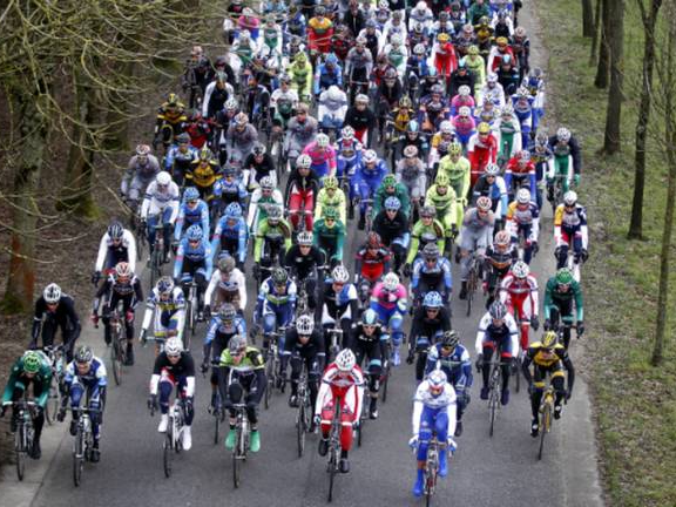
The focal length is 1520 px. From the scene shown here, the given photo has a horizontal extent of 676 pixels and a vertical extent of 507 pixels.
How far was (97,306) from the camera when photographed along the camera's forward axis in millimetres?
24356

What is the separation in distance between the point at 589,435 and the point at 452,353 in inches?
115

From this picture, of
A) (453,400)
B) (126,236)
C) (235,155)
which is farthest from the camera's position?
(235,155)

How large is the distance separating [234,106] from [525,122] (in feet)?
21.9

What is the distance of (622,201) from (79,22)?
17.5 m

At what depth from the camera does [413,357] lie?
2353 centimetres

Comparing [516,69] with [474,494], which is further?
[516,69]

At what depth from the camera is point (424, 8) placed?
41.6 meters

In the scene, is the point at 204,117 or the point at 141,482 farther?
the point at 204,117

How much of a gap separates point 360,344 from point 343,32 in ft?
54.1

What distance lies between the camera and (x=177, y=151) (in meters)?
29.7

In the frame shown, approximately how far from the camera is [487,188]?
29.5m

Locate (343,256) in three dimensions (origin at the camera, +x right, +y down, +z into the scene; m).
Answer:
(0.10, 0.06, 29.50)

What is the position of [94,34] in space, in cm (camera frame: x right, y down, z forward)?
(-368, -331, 2295)

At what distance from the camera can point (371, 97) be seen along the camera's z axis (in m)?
37.1

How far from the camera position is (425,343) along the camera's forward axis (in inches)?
913

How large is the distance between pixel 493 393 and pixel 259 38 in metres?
16.6

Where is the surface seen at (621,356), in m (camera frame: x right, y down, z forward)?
(4.96, 1.80, 26.53)

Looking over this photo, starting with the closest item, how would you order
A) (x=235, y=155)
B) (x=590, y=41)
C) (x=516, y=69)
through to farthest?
1. (x=235, y=155)
2. (x=516, y=69)
3. (x=590, y=41)

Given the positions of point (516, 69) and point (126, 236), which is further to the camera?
point (516, 69)

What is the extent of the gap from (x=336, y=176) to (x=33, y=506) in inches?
459

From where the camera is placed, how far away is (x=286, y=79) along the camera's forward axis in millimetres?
33222

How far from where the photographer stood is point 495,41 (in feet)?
126
